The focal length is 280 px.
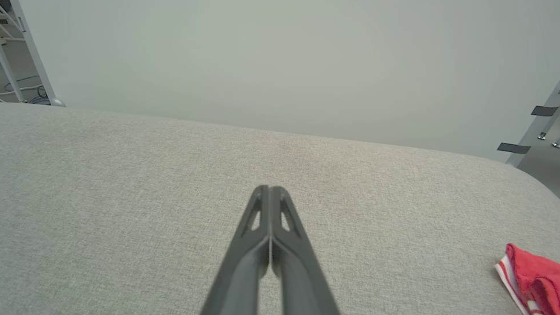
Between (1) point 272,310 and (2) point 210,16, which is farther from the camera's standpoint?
(2) point 210,16

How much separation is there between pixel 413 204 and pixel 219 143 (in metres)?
0.265

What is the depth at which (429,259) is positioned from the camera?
27.1 centimetres

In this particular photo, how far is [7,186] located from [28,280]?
14.6 centimetres

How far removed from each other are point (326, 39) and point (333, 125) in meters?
0.195

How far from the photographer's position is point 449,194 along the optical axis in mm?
360

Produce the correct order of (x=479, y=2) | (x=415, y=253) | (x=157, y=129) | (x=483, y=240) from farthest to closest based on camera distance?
(x=479, y=2)
(x=157, y=129)
(x=483, y=240)
(x=415, y=253)

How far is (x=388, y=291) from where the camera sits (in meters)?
0.238

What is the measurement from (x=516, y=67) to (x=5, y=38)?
3.198 metres

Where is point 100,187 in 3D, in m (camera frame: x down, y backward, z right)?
(0.034, -0.298, -0.200)

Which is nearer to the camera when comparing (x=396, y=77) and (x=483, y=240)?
(x=483, y=240)

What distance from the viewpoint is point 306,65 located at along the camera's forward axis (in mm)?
615

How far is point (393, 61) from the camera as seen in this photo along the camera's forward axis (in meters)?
0.589

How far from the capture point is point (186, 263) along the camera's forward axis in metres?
0.236

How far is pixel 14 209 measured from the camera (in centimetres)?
26.2

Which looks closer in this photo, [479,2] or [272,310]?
[272,310]

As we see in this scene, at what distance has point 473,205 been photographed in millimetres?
351

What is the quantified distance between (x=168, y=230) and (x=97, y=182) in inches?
4.71

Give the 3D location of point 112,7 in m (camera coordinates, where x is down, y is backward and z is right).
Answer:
(-0.332, -0.594, -0.367)

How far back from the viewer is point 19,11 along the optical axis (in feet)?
2.039

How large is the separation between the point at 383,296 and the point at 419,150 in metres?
0.298

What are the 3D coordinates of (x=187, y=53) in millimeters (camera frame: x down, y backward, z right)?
(-238, -632, -211)

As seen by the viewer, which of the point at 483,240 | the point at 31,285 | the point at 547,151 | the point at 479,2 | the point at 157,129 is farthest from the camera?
the point at 547,151
